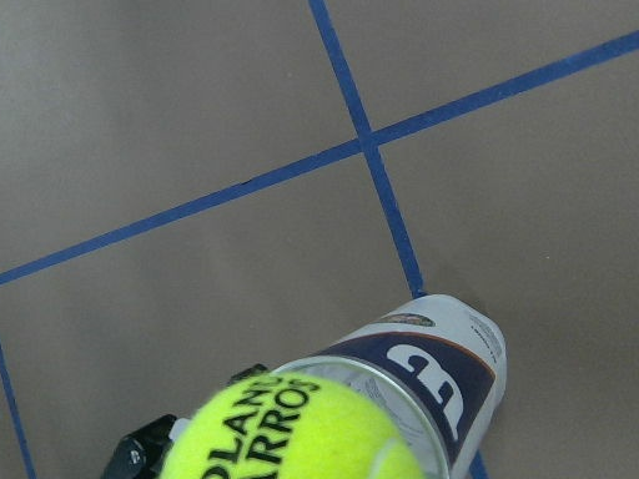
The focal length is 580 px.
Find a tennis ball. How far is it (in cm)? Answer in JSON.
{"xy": [291, 435], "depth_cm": 13.2}
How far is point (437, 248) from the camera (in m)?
0.370
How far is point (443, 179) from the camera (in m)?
0.366
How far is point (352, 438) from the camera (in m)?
0.134
